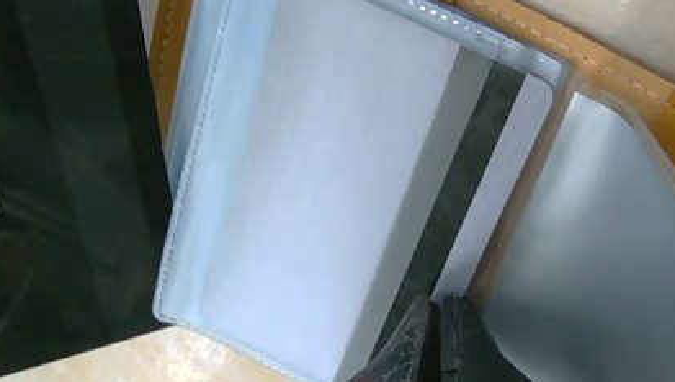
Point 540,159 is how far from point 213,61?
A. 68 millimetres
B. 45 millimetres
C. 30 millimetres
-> A
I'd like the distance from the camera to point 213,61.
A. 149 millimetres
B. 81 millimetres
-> A
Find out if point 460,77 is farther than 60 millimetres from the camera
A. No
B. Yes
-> B
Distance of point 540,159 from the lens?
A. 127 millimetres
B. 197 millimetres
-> A
